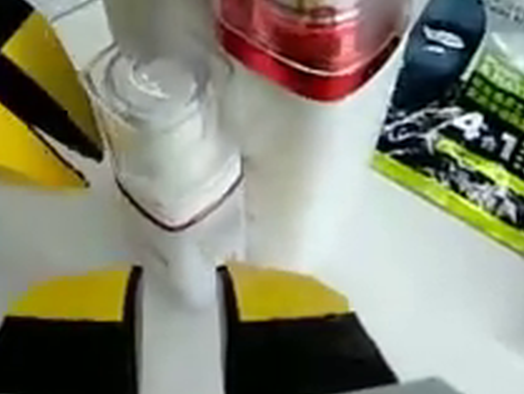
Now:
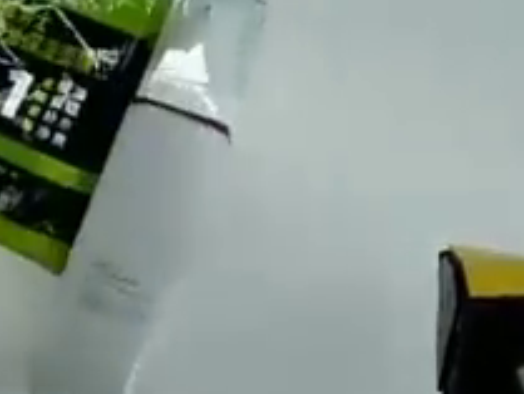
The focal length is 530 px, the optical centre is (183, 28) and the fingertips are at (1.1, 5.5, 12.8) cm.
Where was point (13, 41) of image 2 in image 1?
[503, 115]
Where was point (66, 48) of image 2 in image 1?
out of view
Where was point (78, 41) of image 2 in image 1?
out of view
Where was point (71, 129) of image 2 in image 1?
out of view
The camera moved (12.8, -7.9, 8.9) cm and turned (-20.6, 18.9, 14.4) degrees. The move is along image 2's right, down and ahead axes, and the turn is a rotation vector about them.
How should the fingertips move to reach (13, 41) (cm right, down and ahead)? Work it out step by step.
Match in image 1: (503, 115)
Lens distortion: too large to triangulate
Depth ≈ 16.7 cm
Right of the camera ≈ -5.6 cm
Down from the camera ≈ 0.4 cm
Offset = (right, down, depth) − fingertips = (-5.6, 0.4, 16.7) − (1.1, 5.5, 12.8) = (-6.7, -5.1, 3.9) cm
Is that point where the fingertips would close? no
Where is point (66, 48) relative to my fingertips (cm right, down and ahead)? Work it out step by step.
Match in image 1: out of view, so can't triangulate
Depth ≈ 16.6 cm
Right of the camera = (x − centre x) × depth / focal length = (66 − 183) × 16.6 / 530 = -3.7 cm
Down from the camera = (y − centre y) × depth / focal length = (48 − 28) × 16.6 / 530 = 0.6 cm
Offset = (right, down, depth) − fingertips = (-3.7, 0.6, 16.6) − (1.1, 5.5, 12.8) = (-4.8, -4.9, 3.8) cm
Is that point where the fingertips would close? no
